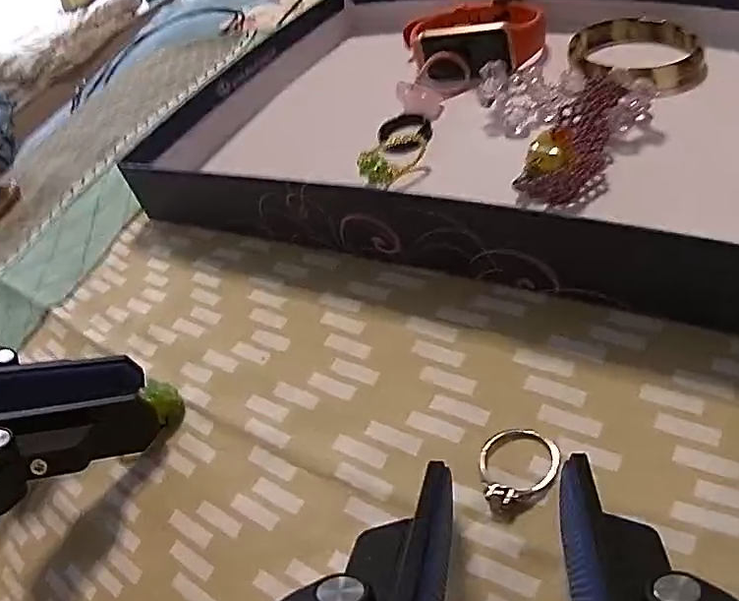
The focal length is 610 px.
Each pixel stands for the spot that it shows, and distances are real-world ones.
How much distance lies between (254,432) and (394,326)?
0.168 ft

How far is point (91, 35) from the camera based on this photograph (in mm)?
1924

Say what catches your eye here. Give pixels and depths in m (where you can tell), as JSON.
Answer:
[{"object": "silver ring", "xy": [519, 469]}, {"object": "tray", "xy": [596, 266], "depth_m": 0.145}]

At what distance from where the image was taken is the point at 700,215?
0.166 metres

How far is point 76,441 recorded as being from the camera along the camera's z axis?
15.1 cm

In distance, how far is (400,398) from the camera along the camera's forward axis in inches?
6.25

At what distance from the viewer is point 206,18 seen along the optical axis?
2.827 feet

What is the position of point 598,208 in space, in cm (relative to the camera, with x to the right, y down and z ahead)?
(7.2, -3.0, 18.2)

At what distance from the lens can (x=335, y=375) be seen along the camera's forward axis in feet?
0.564

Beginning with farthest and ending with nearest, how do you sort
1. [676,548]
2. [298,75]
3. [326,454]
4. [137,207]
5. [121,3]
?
[121,3] → [298,75] → [137,207] → [326,454] → [676,548]

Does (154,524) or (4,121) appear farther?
(4,121)

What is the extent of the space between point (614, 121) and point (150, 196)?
19.4cm

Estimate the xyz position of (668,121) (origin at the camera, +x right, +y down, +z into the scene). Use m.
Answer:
(0.111, -0.070, 0.202)

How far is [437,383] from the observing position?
0.518ft

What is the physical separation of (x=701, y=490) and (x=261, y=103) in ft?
0.926

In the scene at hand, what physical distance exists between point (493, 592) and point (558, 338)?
69 millimetres

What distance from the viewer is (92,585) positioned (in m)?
0.149
